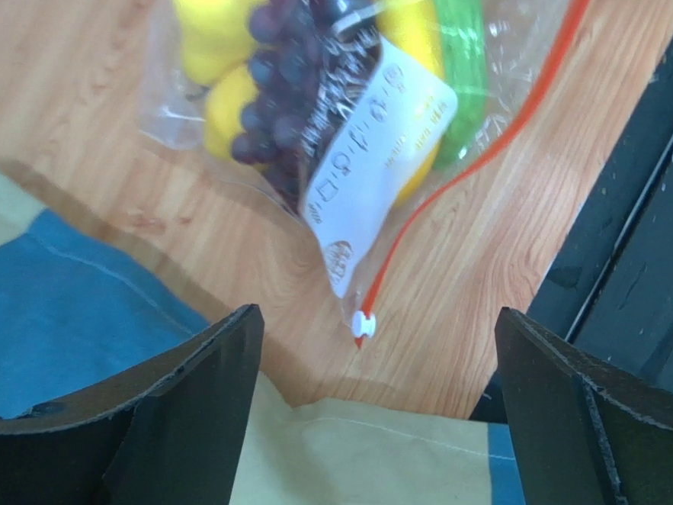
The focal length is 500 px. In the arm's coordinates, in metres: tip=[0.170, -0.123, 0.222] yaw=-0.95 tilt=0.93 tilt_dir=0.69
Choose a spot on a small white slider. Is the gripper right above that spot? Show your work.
Small white slider: pixel (364, 320)
Going straight down, the gripper lands at: (407, 301)
Gap right in the picture ~ -0.022 m
Gap up in the picture ~ -0.009 m
Picture right, in the arm's axes = (cos(yaw), sin(yaw)) = (cos(-0.95), sin(-0.95)) = (0.582, -0.813)
Picture up, in the arm's axes = (-sin(yaw), cos(yaw)) = (0.813, 0.582)
Move = gap right * picture right + gap up * picture up = -0.022 * (0.582, -0.813) + (-0.009) * (0.813, 0.582) = (-0.020, 0.013) m
New position = tip + move = (0.170, -0.123) + (-0.020, 0.013) = (0.150, -0.110) m
Length of the move = sqrt((-0.020)**2 + 0.013**2) = 0.024 m
Lined up (within 0.02 m)? 0.024 >= 0.02, so no
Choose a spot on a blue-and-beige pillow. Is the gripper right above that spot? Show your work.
Blue-and-beige pillow: pixel (24, 324)
Going straight down, the gripper lands at: (407, 301)
Gap right in the picture ~ -0.208 m
Gap up in the picture ~ -0.012 m
Picture right, in the arm's axes = (cos(yaw), sin(yaw)) = (cos(-0.95), sin(-0.95)) = (0.582, -0.813)
Picture up, in the arm's axes = (-sin(yaw), cos(yaw)) = (0.813, 0.582)
Move = gap right * picture right + gap up * picture up = -0.208 * (0.582, -0.813) + (-0.012) * (0.813, 0.582) = (-0.131, 0.162) m
New position = tip + move = (0.170, -0.123) + (-0.131, 0.162) = (0.039, 0.039) m
Length of the move = sqrt((-0.131)**2 + 0.162**2) = 0.208 m
Lined up (within 0.02 m)? 0.208 >= 0.02, so no
